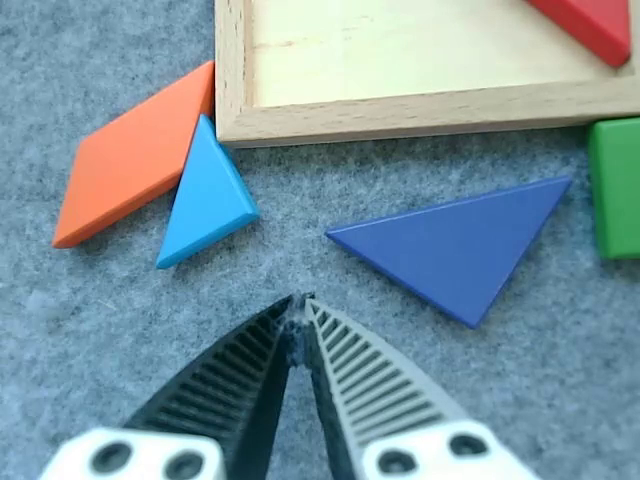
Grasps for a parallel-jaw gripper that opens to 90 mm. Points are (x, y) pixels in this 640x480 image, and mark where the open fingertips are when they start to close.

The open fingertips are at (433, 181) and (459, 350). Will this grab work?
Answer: Yes

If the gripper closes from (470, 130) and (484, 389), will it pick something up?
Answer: No

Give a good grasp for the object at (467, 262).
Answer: [[430, 166], [476, 365]]

